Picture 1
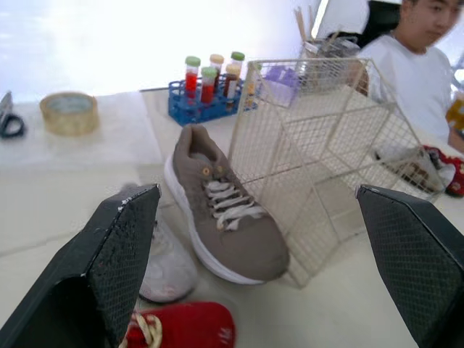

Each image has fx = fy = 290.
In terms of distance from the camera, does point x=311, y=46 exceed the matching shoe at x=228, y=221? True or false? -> True
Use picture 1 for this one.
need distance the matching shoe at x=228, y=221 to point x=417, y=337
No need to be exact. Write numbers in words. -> Two hundred ninety-two millimetres
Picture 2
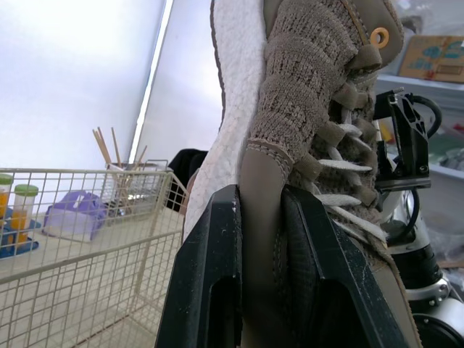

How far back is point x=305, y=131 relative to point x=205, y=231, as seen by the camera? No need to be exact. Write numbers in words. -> Twenty-six millimetres
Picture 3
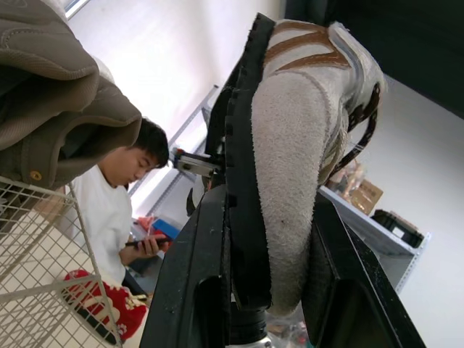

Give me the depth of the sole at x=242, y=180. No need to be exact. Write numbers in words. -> Seventy-eight millimetres
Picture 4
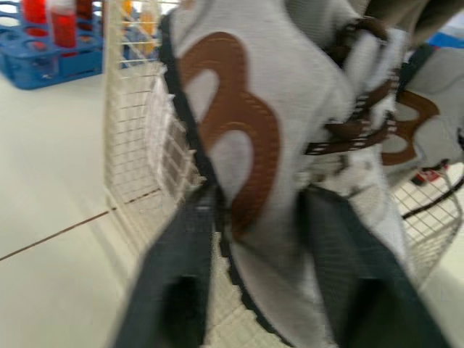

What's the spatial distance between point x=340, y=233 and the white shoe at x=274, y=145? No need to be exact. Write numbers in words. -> Thirty-two millimetres
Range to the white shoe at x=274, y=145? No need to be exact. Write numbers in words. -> Eighty-seven millimetres
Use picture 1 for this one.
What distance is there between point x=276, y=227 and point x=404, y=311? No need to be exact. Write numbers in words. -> Two hundred ninety-four millimetres
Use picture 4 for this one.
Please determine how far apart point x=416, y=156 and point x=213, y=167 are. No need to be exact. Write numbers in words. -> One hundred ninety-two millimetres
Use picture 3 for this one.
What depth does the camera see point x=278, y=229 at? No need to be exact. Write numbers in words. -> Sixty-nine millimetres
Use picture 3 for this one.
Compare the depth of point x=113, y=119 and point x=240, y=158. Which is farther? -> Point x=113, y=119
